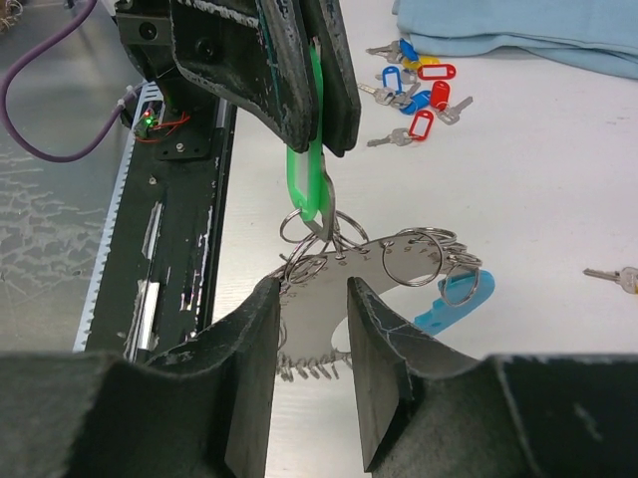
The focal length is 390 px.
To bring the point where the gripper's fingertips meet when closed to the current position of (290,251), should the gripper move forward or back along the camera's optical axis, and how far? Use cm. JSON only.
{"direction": "forward", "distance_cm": 26.5}

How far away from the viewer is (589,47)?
1.522 ft

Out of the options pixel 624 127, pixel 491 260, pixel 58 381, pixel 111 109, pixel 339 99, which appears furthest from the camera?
pixel 111 109

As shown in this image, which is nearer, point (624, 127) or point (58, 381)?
point (58, 381)

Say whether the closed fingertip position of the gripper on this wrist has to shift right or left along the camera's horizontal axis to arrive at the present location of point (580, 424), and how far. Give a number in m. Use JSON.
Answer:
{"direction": "right", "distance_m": 0.023}

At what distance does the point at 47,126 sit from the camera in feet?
1.735

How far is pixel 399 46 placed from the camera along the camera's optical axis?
0.521 metres

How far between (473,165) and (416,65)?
0.166 meters

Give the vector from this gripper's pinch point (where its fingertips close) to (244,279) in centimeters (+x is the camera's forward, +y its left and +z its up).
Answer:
(25.6, 7.5, -2.4)

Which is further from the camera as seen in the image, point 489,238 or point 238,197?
point 238,197

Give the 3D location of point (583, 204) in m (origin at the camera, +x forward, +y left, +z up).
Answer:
(0.401, -0.276, 0.037)

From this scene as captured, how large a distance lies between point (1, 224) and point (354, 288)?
51.7 centimetres

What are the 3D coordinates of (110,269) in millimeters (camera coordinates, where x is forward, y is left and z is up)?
(422, 227, -32)

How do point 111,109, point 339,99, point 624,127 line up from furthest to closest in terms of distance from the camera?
point 111,109, point 624,127, point 339,99

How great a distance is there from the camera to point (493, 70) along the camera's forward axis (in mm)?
493

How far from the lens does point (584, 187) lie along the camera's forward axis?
0.410m

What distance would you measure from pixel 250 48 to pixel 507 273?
34.7cm

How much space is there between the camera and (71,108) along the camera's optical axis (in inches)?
21.30

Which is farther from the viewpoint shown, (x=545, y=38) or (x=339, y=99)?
(x=545, y=38)

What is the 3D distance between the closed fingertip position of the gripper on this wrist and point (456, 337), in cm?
25.5

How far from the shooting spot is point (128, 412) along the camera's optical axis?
35mm

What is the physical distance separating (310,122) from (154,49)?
1.245 ft

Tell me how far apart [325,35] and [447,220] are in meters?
0.343

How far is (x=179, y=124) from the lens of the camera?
0.492m

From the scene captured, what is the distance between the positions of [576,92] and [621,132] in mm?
72

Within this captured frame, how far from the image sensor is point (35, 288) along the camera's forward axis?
0.421 m

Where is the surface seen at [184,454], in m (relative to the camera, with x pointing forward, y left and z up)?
(0.050, 0.017, -0.028)
